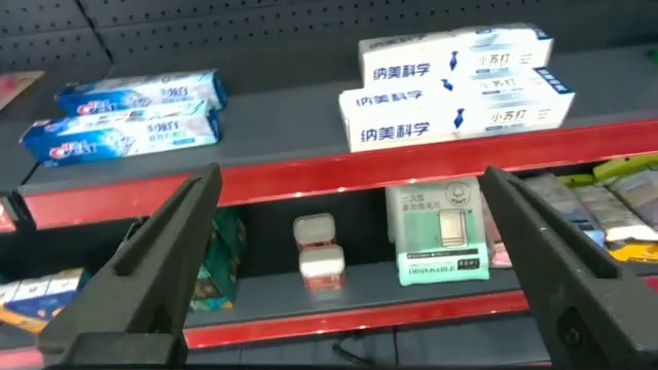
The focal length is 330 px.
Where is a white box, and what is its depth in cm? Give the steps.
Location: (460, 52)
Opposite edges: (361, 65), (551, 42)
Apparent size = sqrt((551 - 361)^2 + (65 - 42)^2) = 191 px
True size: about 21.7 cm
Distance from the camera = focal length * true size / apparent size = 330 * 21.7 / 191 = 37.5 cm
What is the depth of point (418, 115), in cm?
32.0
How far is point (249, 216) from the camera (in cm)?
75.9
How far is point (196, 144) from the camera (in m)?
0.364
